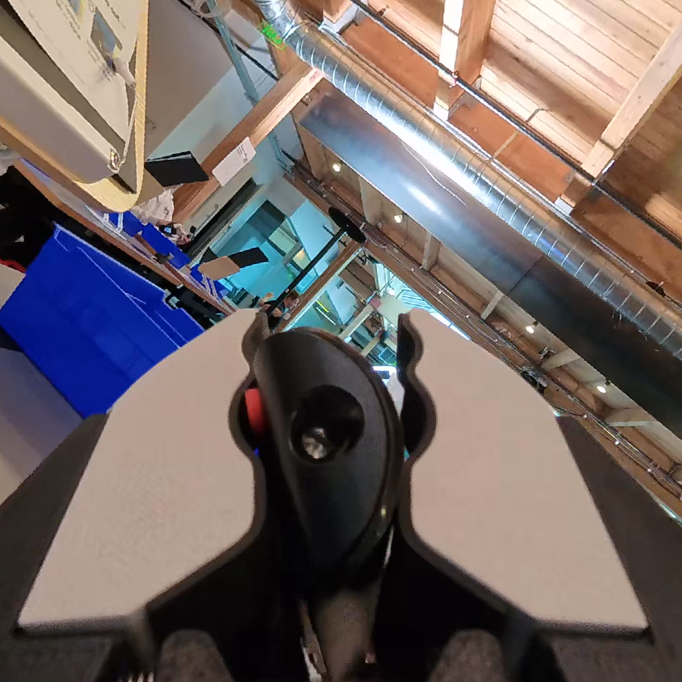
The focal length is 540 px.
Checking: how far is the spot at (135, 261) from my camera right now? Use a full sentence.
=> The spot at (135, 261) lies at roughly 2932 millimetres from the camera.
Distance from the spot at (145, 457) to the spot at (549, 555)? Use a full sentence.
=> The distance separating the spot at (549, 555) and the spot at (145, 457) is roughly 59 millimetres.
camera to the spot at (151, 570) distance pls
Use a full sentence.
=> From the lens, the spot at (151, 570) is about 66 millimetres away.
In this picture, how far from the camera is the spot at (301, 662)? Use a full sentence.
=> From where the picture was taken, the spot at (301, 662) is about 85 millimetres away.
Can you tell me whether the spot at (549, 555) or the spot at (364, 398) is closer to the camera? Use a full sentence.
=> Of the spot at (549, 555) and the spot at (364, 398), the shallower in depth is the spot at (549, 555).
